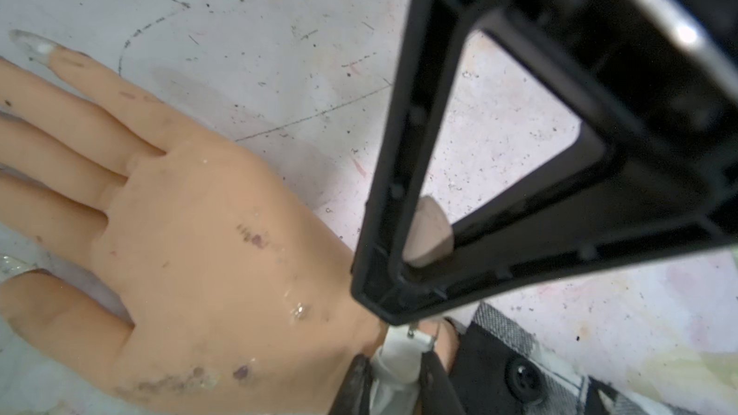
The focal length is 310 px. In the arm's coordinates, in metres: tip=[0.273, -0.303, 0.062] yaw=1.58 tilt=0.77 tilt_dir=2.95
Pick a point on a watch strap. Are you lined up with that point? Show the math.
Watch strap: pixel (400, 359)
Where the gripper would land if lowered vertically: (396, 372)
Error right in the image ≈ 0.000 m
Error up in the image ≈ 0.004 m
Image right, in the arm's axes = (cos(yaw), sin(yaw)) = (cos(1.58), sin(1.58)) = (-0.009, 1.000)
Image up, in the arm's axes = (-sin(yaw), cos(yaw)) = (-1.000, -0.009)
Move = error right × image right + error up × image up = 0.000 × (-0.009, 1.000) + 0.004 × (-1.000, -0.009) = (-0.004, 0.000) m
Target = tip + move = (0.273, -0.303) + (-0.004, 0.000) = (0.269, -0.303) m
Length of the move = √((-0.004)² + 0.000²) = 0.004 m
Lined up (within 0.02 m)? 0.004 < 0.02, so yes
